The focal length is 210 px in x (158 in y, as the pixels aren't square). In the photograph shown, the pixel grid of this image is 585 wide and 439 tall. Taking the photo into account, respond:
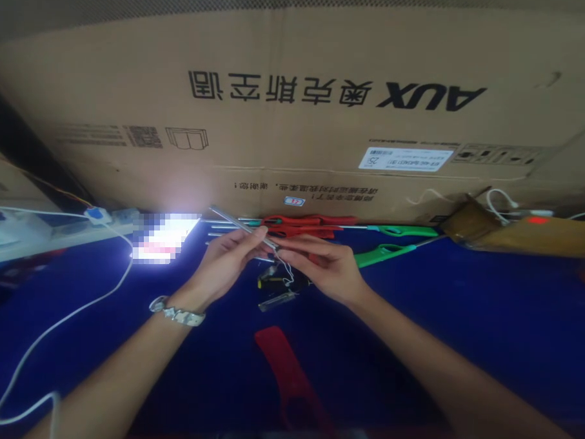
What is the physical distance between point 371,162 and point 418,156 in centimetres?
7.7

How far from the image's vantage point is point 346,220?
501 mm

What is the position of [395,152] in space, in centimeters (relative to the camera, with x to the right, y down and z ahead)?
(16.9, -14.7, 37.2)

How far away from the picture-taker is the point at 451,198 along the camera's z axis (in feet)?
1.587

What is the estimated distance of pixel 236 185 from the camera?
39.6cm

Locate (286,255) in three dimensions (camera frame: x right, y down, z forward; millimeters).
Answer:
(-7, 55, 236)

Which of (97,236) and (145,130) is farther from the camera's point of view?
(97,236)

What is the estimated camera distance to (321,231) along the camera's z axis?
440 mm

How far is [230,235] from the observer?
0.266 meters

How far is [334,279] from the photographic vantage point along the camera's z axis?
0.235 metres

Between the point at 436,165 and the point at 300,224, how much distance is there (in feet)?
0.906

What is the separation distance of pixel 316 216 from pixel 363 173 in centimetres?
15.2

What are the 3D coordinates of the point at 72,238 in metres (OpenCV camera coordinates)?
(-0.397, 0.045, 0.328)

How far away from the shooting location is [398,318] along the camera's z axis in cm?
24.4

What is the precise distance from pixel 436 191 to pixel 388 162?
154 millimetres

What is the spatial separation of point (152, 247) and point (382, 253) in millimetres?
449

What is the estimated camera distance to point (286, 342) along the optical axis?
10.25 inches

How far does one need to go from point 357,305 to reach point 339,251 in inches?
3.34

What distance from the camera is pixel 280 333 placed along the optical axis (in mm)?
272
